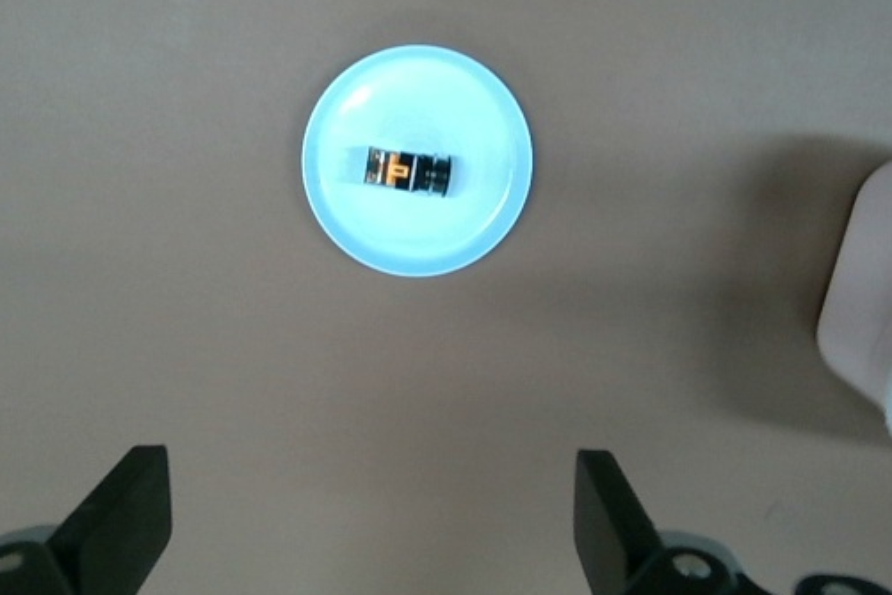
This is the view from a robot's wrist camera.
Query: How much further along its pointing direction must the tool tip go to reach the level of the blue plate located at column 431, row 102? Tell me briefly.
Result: 41.3 centimeters.
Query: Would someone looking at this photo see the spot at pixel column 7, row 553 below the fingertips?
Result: Yes.
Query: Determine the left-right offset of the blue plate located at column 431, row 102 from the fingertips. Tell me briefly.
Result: Probably 2.3 centimeters to the right.
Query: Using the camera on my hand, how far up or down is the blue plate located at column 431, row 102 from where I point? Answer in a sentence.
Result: The blue plate located at column 431, row 102 is 12.8 centimeters up.
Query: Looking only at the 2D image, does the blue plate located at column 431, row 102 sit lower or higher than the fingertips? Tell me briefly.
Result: The blue plate located at column 431, row 102 is higher in the 2D image.
